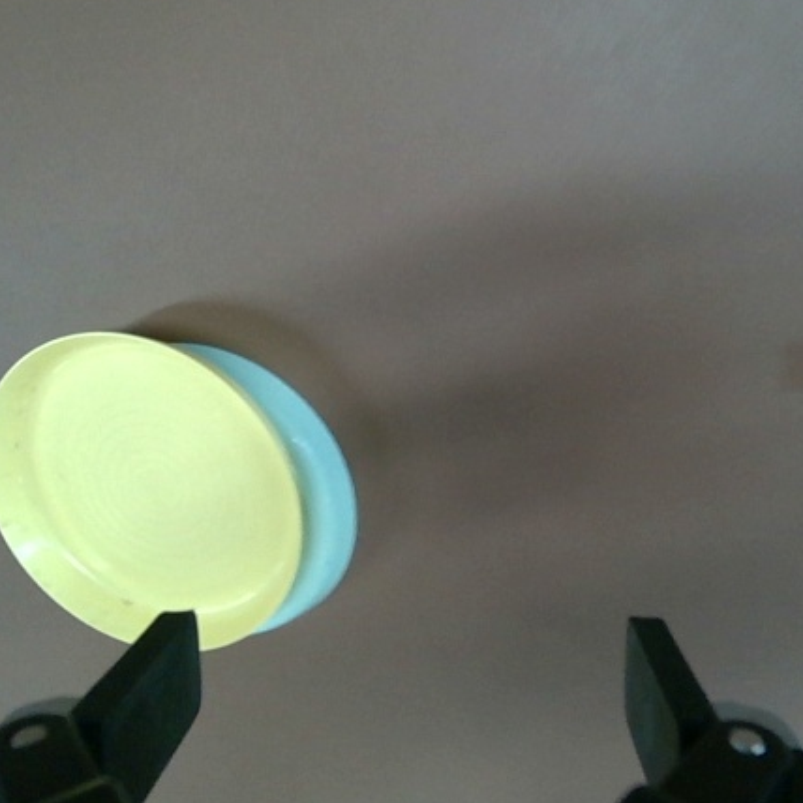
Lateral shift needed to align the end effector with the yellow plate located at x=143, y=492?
Probably 16.5cm to the left.

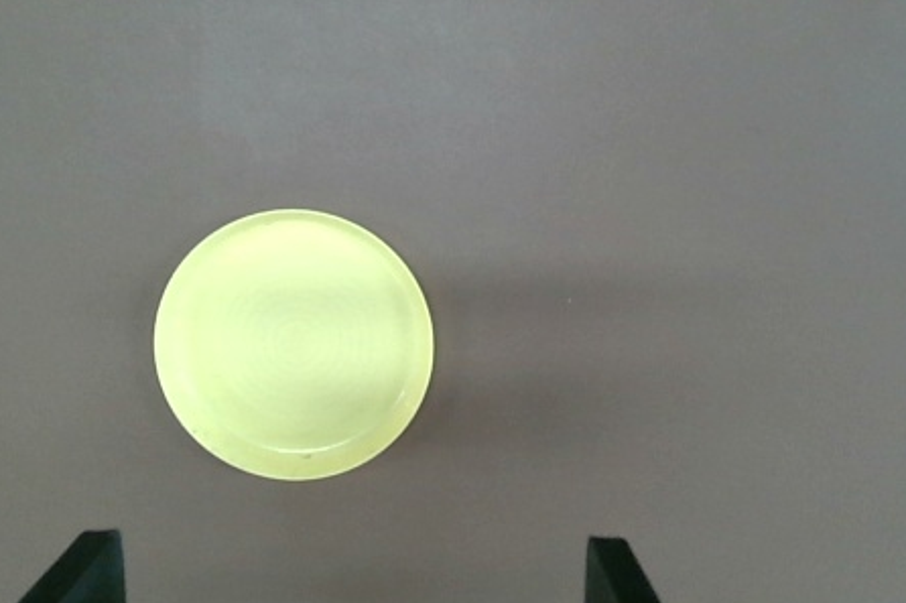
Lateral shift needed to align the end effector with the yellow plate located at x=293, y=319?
Probably 6.7cm to the left.

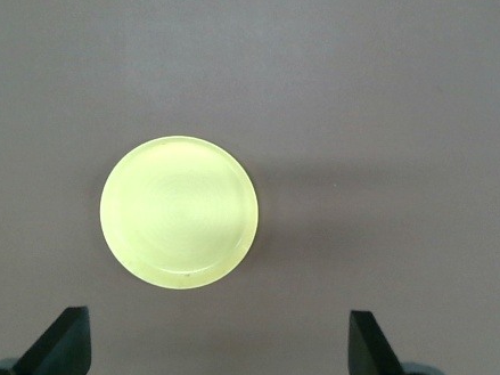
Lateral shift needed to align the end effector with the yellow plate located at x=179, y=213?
Probably 7.4cm to the left.

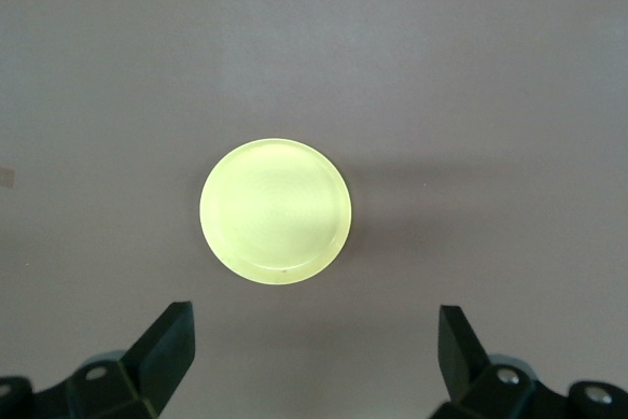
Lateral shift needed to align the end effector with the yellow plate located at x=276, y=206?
Probably 7.6cm to the left.

